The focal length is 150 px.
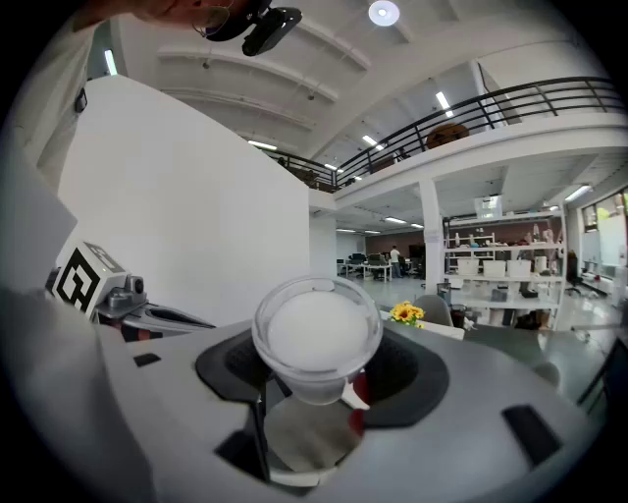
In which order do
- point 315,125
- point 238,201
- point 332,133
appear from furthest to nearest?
point 315,125 > point 332,133 > point 238,201

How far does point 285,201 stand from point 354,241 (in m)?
5.423

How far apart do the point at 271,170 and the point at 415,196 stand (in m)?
3.668

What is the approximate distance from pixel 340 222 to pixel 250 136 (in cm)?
532.5

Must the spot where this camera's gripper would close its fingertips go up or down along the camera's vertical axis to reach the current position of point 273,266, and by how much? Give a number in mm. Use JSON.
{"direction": "down", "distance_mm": 125}

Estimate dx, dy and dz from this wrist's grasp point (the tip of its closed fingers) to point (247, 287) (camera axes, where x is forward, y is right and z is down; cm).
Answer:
(111.0, -61.5, 28.8)

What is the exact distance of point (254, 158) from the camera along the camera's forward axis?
1373 millimetres

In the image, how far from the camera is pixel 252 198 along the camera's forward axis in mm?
1331

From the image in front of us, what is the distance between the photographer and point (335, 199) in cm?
407.4

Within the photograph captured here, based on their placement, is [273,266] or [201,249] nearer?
[201,249]

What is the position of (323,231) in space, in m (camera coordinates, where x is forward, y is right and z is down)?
(5.393, 0.183, -0.633)

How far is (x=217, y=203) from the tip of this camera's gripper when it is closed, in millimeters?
1373

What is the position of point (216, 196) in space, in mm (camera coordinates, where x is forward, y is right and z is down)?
(1092, -874, -443)

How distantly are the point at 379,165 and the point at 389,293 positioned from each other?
12.039 ft

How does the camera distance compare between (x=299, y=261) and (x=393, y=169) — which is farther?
(x=393, y=169)

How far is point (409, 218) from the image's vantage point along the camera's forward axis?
5475 mm

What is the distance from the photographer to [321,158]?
645.4 centimetres

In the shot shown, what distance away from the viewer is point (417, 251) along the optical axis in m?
5.993

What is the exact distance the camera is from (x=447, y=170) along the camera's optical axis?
1.727m

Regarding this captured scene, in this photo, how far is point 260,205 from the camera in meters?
1.389

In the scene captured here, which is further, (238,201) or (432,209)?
(432,209)

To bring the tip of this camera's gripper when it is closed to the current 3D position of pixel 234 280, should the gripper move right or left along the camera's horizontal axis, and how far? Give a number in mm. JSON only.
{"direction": "left", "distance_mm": 701}

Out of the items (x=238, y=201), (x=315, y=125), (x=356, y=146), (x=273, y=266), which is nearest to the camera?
(x=238, y=201)

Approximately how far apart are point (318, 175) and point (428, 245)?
11.219 ft

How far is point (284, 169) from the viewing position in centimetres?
164.6

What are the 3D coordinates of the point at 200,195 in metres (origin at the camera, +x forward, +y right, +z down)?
(0.995, -0.964, -0.432)

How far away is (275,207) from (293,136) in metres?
6.003
